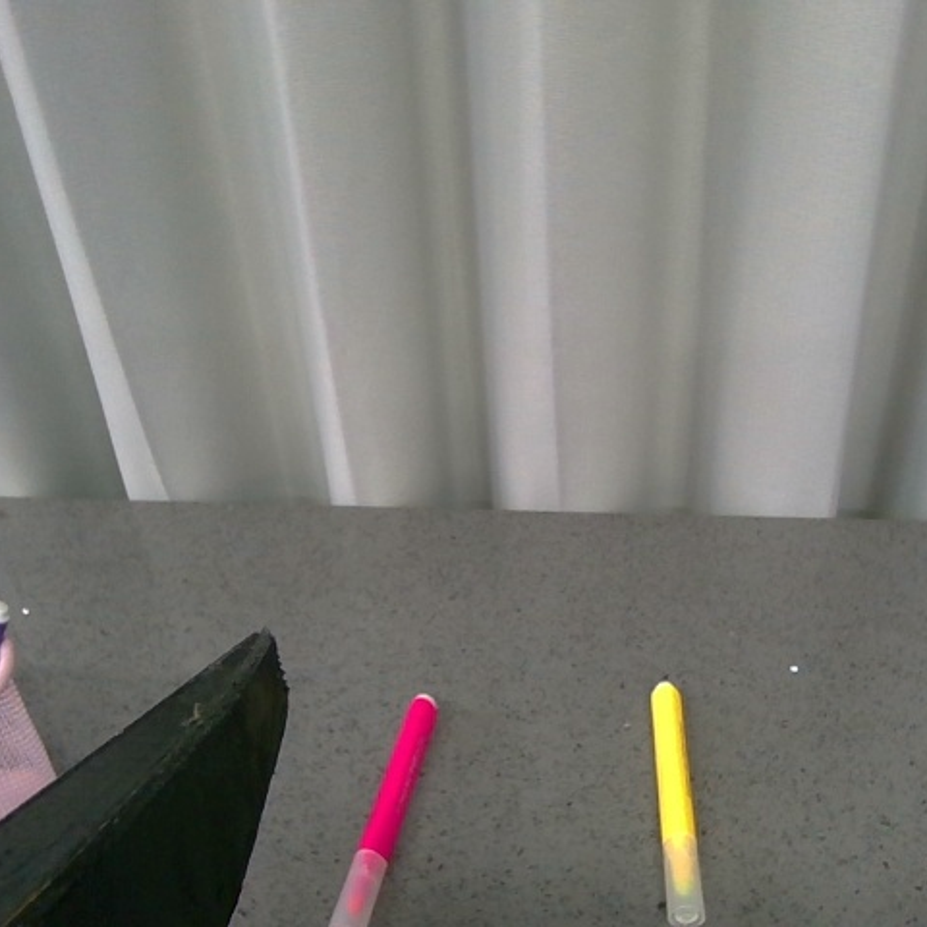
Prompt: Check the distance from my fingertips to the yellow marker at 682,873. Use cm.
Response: 29.8 centimetres.

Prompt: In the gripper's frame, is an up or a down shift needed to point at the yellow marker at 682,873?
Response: Down.

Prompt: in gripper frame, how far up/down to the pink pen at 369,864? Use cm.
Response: 25.5 centimetres down.

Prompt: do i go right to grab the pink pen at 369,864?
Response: No.

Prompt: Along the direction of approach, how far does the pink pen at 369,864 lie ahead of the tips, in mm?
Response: 156 millimetres.

